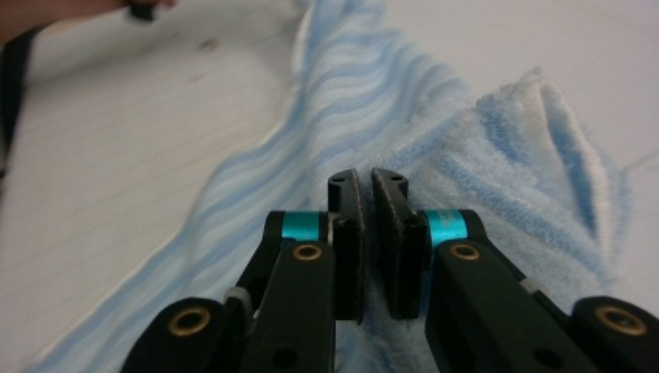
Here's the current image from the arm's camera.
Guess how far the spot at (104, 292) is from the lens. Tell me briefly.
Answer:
Approximately 164 mm.
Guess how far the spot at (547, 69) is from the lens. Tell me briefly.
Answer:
Approximately 215 mm.
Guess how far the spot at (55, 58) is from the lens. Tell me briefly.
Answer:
Approximately 344 mm.
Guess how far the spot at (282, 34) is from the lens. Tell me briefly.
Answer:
Approximately 301 mm.
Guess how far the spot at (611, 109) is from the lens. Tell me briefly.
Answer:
Approximately 186 mm.
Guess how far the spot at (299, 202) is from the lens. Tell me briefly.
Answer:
Approximately 180 mm.
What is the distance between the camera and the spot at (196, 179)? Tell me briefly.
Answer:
It's roughly 203 mm from the lens.
